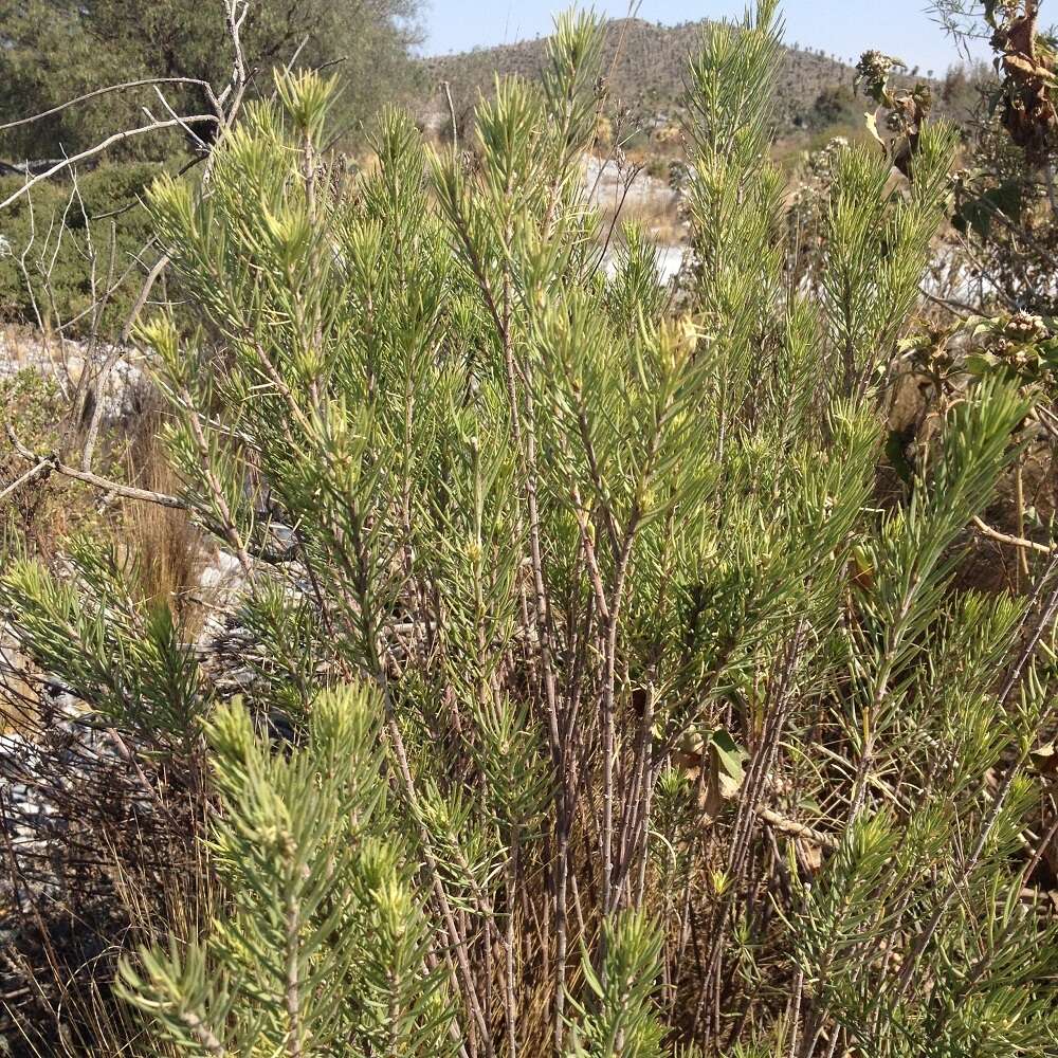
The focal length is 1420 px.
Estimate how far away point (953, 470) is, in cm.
209.8
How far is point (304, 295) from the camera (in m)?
2.13
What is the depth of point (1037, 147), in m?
2.41
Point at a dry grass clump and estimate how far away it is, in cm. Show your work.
Pixel: (159, 526)
Edges: (138, 418), (188, 632)
Apparent size = √((188 − 138)² + (632 − 418)²) = 220 px
Real size ≈ 45.0 cm
Depth = focal length × real size / apparent size = 1420 × 45.0 / 220 = 290.5 cm
